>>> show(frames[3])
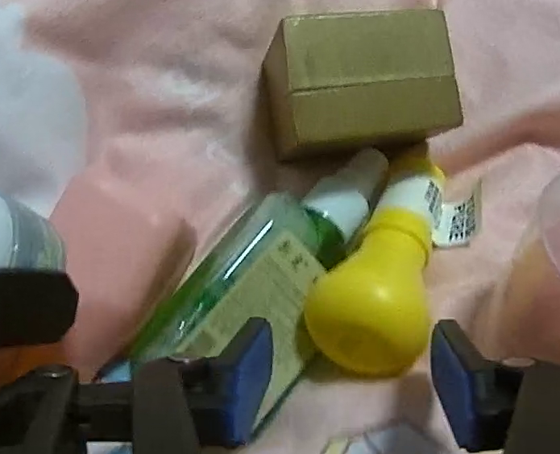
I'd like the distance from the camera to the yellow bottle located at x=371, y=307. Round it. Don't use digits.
seventeen centimetres
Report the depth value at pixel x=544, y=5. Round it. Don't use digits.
twenty-three centimetres
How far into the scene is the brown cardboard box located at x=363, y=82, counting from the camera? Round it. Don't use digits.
nineteen centimetres
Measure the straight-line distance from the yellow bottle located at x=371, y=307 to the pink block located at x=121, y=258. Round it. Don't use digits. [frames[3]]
eight centimetres
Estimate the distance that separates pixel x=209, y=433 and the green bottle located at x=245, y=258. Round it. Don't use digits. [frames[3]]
nine centimetres
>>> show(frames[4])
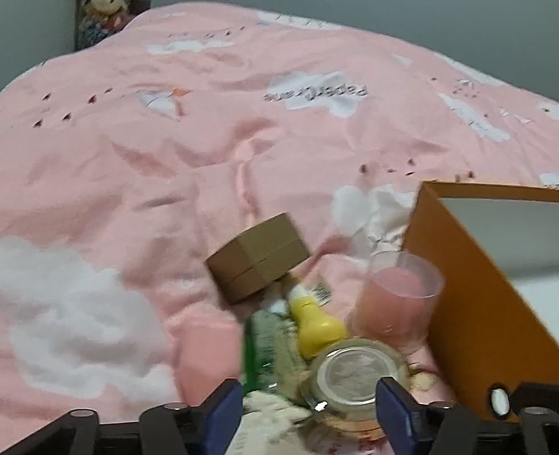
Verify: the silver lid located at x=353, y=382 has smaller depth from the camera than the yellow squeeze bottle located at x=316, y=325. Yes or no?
yes
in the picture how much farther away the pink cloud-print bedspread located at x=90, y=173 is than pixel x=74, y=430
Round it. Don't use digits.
twenty-three centimetres
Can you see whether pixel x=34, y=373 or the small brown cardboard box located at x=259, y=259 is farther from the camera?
the small brown cardboard box located at x=259, y=259
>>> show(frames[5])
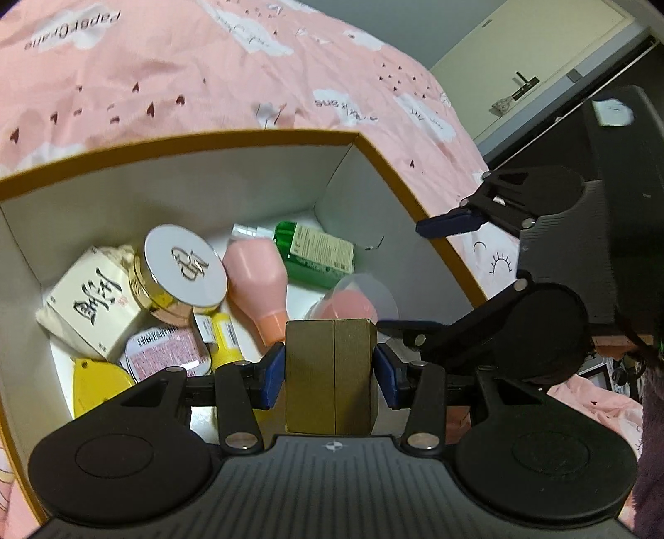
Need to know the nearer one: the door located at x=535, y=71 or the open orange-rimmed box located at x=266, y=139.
the open orange-rimmed box
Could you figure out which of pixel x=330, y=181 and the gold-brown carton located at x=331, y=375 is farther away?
pixel x=330, y=181
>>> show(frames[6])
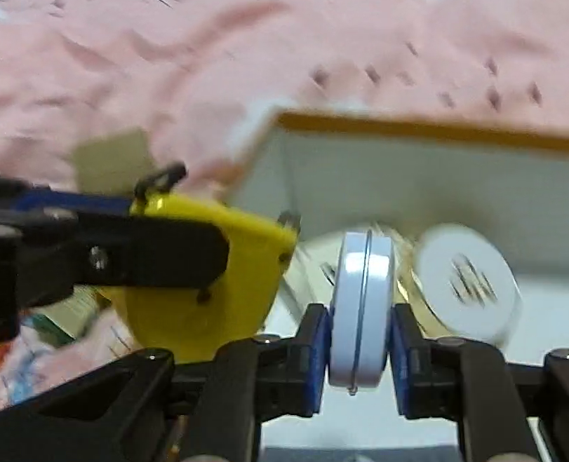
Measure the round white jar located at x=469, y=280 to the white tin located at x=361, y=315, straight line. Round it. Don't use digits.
nineteen centimetres
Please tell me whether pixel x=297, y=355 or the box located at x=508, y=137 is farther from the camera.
the box located at x=508, y=137
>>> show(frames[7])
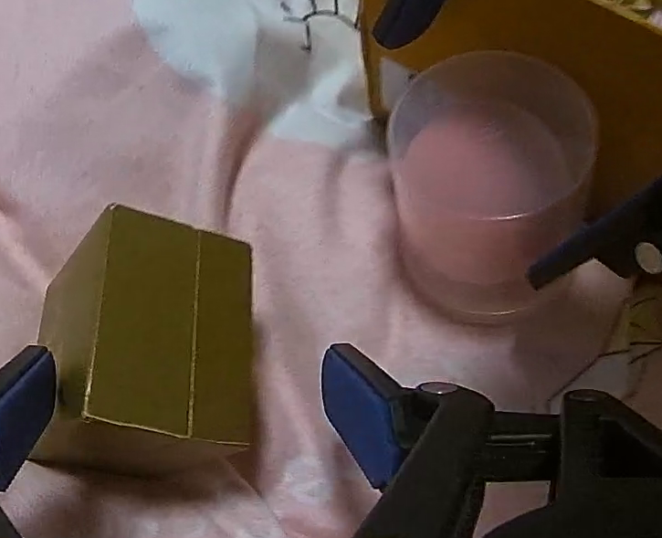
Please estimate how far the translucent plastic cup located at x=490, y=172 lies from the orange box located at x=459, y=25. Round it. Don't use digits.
five centimetres
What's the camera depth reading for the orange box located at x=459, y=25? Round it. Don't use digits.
nineteen centimetres
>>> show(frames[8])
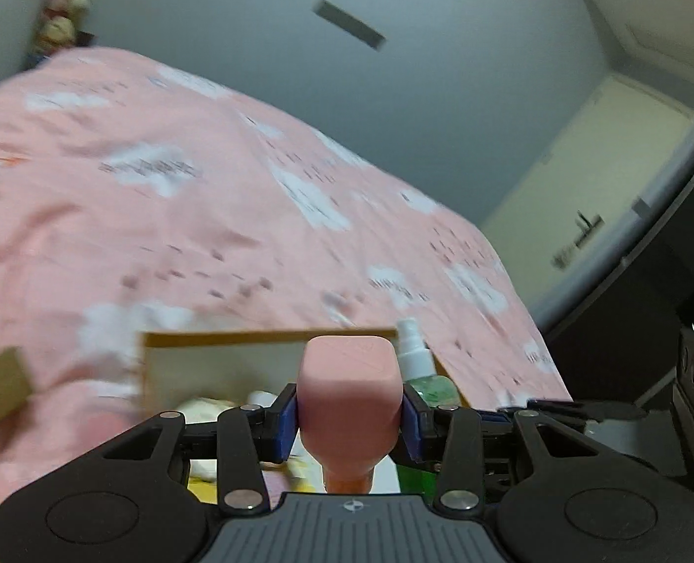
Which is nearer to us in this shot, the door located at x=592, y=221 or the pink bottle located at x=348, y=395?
the pink bottle
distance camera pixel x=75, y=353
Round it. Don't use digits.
twenty-five centimetres
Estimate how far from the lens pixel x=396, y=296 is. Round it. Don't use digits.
seventy-two centimetres
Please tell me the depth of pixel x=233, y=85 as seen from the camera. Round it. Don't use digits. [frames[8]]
one hundred seventy-five centimetres
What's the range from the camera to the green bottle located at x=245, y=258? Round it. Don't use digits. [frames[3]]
nineteen centimetres
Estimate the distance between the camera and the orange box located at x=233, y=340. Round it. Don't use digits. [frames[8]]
thirty centimetres
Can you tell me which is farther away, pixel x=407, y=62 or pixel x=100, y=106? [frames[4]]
pixel x=407, y=62
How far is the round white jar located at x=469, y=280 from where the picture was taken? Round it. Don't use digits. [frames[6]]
twenty-nine centimetres
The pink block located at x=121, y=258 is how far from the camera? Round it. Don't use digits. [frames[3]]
eighteen centimetres
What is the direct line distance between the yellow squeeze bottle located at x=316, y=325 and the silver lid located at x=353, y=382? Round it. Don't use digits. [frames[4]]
six centimetres
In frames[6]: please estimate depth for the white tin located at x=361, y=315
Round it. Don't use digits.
twelve centimetres
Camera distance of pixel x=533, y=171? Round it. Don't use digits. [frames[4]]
seventy-two centimetres
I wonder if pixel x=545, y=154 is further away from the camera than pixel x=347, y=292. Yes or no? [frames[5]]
yes
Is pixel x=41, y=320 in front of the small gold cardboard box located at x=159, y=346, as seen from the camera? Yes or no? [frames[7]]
no
